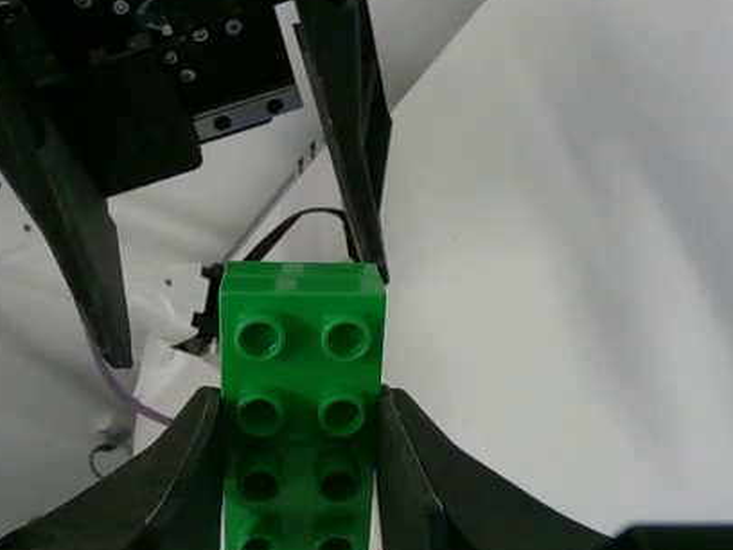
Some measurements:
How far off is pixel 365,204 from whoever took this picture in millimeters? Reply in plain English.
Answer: About 202 mm.
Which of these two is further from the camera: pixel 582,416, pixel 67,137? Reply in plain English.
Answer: Pixel 582,416 lies farther out.
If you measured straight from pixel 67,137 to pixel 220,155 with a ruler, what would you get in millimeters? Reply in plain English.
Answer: Close to 746 mm.
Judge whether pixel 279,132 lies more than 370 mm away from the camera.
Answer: yes
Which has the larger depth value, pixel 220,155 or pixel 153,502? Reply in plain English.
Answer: Pixel 220,155, I'd say.
